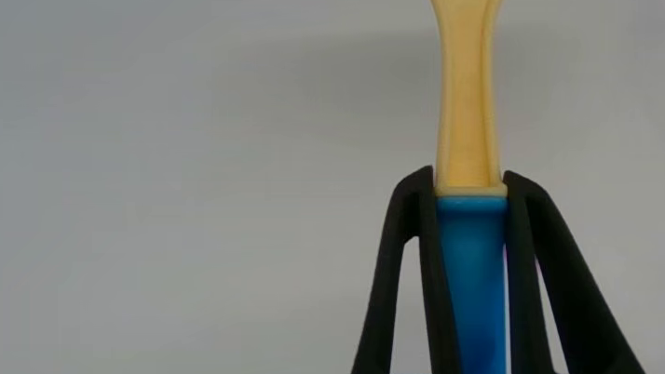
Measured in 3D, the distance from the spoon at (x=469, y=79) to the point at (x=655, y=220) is 0.127m.
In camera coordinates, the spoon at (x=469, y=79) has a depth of 0.123m.
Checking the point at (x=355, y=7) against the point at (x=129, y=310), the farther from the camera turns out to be the point at (x=355, y=7).
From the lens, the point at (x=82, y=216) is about 0.225m away.
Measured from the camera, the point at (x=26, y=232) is 0.225m away.
